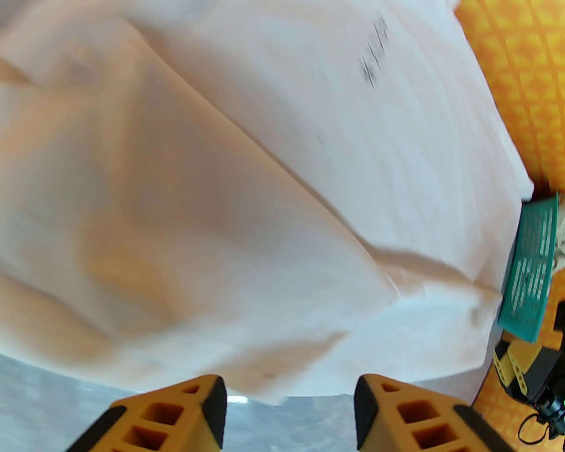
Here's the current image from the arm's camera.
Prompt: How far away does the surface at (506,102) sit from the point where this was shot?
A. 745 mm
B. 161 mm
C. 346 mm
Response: C. 346 mm

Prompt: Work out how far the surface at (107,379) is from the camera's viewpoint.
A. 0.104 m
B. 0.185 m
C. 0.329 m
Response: A. 0.104 m

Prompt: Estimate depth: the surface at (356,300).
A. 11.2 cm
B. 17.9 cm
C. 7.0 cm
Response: B. 17.9 cm

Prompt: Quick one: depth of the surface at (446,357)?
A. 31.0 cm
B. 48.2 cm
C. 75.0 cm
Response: A. 31.0 cm

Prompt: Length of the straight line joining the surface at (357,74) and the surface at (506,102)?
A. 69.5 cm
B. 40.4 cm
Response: B. 40.4 cm

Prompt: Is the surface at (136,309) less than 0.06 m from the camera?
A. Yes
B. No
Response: B. No

